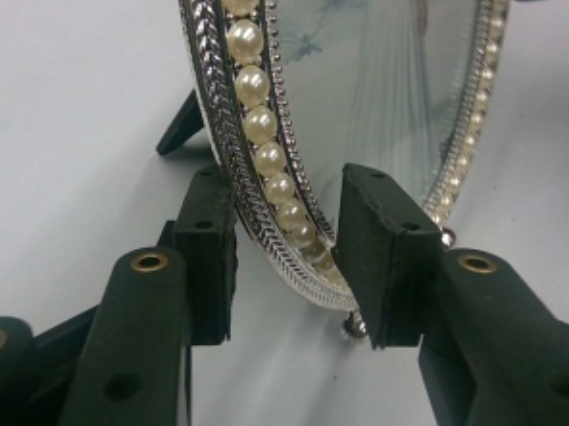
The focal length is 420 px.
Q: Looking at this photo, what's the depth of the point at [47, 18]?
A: about 10.4 inches
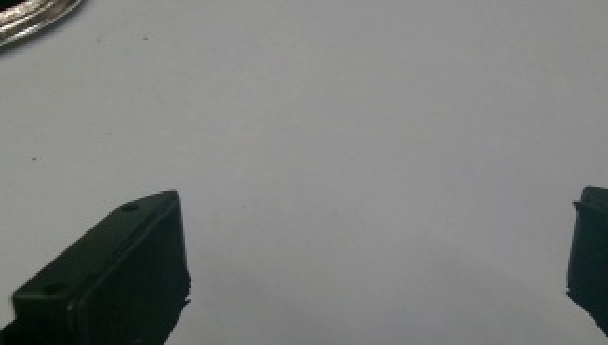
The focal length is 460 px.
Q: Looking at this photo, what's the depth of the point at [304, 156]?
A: about 7.4 inches
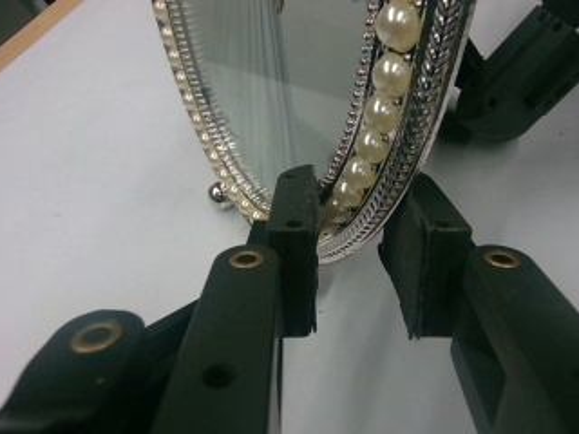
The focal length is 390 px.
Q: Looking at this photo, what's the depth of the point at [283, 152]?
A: about 5.4 inches
